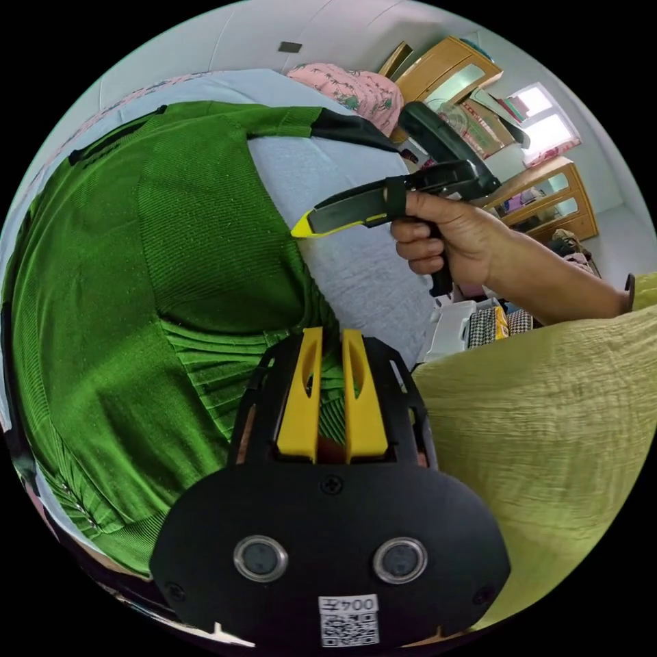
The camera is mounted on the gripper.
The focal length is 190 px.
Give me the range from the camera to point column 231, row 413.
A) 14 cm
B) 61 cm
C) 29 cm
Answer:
A
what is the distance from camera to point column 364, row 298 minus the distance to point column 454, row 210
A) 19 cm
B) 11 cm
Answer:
B
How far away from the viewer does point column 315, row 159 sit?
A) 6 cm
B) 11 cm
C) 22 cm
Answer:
C
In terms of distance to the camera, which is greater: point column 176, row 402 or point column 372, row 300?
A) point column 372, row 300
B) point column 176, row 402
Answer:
A
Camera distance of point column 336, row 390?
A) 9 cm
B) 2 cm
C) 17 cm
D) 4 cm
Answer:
C
